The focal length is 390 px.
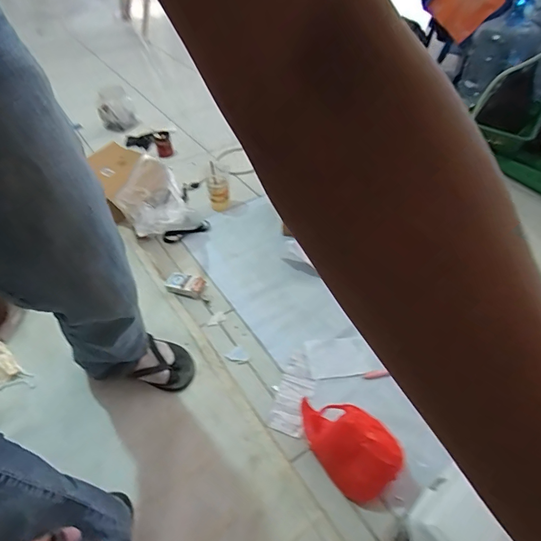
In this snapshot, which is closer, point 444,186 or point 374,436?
point 444,186

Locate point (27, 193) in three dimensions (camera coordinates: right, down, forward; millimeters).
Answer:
(-245, -77, 394)

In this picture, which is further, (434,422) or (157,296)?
(157,296)

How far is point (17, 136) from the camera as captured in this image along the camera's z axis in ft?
1.21

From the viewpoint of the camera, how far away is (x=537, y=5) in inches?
58.90

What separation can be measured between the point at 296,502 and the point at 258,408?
7.64 inches

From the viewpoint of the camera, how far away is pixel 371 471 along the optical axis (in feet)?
2.29

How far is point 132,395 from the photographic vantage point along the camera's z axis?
2.862 feet

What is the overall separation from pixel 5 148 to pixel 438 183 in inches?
15.30

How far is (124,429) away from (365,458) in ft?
1.61

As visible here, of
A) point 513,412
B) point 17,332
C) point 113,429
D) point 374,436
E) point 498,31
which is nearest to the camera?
point 513,412

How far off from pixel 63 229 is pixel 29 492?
1.093 feet

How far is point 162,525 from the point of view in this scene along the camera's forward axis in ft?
2.28

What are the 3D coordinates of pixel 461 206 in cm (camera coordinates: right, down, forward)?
(7.5, -2.5, 15.3)

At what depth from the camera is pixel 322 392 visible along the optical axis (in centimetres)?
87.4

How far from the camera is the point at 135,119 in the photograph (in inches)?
70.39

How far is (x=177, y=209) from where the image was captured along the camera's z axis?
43.15 inches

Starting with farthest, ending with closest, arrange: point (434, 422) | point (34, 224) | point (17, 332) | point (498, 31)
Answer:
1. point (498, 31)
2. point (17, 332)
3. point (34, 224)
4. point (434, 422)

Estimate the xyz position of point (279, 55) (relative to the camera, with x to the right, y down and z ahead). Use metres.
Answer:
(0.004, -0.090, 0.163)

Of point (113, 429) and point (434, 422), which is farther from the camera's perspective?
point (113, 429)

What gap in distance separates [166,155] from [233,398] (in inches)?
43.99

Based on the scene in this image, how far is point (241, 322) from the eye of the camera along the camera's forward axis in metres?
1.02

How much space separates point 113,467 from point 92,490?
0.16m
